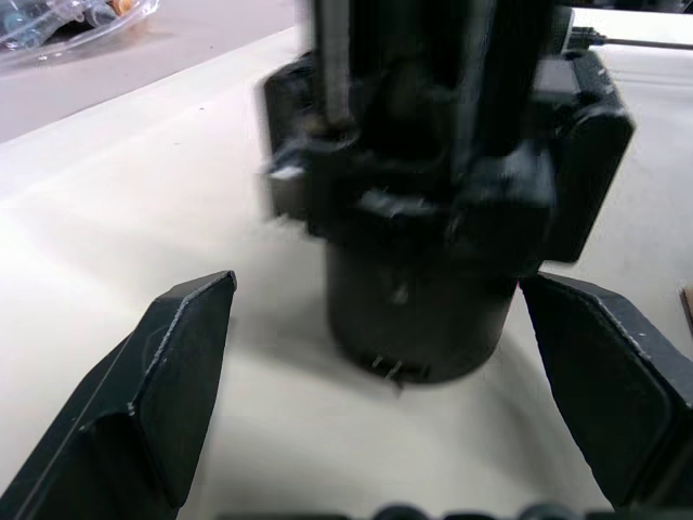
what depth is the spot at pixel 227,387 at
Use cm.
9.5 centimetres.
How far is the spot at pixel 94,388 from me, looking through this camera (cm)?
6.0 centimetres.
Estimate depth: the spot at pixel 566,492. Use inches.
3.0 inches.
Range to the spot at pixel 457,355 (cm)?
9.0 centimetres.
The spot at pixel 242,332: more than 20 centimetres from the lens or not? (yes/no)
No.
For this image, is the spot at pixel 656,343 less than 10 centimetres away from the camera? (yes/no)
Yes.
